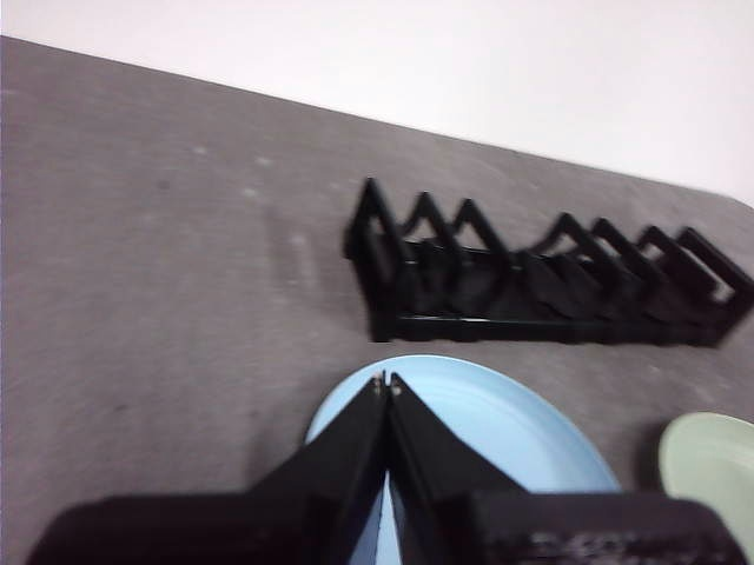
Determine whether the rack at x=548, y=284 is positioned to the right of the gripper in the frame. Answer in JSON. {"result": true}
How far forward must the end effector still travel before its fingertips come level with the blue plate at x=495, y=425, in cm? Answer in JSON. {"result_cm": 20.3}
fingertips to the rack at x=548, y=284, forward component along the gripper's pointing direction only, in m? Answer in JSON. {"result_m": 0.375}
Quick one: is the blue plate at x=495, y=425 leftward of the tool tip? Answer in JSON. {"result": false}
